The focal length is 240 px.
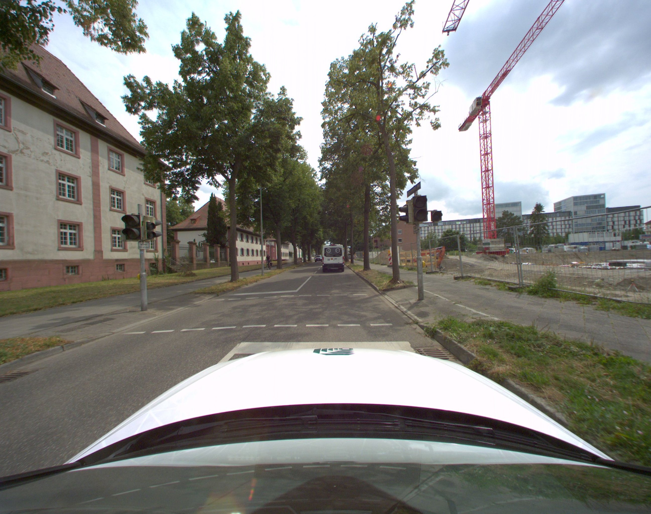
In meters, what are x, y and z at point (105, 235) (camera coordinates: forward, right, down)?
(19.46, -17.96, -1.56)

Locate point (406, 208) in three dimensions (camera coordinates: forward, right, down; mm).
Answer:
(7232, 2279, -1366)

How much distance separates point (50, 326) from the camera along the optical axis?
19.1ft

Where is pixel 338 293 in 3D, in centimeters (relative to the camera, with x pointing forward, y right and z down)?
(992, 35, 151)

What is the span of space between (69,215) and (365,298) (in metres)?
21.4

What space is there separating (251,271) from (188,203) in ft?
38.7

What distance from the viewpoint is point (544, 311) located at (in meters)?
5.02

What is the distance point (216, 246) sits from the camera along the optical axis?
38.5 m

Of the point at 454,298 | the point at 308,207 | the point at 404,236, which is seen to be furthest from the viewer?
the point at 404,236

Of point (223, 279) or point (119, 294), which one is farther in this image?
point (223, 279)

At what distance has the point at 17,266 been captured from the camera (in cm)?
1395

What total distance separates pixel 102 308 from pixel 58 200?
48.7 ft

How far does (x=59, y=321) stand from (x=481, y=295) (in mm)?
11370

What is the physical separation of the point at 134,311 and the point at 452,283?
11.2 metres

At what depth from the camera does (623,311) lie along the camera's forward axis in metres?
4.68

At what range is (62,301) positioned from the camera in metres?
9.05

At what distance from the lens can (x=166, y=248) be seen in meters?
26.8

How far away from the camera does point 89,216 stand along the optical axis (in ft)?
59.8

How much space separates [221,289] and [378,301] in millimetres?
7846

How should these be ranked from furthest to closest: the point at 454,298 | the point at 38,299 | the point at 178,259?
the point at 178,259 → the point at 38,299 → the point at 454,298

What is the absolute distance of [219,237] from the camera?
4021 centimetres

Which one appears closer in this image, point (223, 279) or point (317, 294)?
point (317, 294)

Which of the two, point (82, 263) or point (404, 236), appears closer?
point (82, 263)
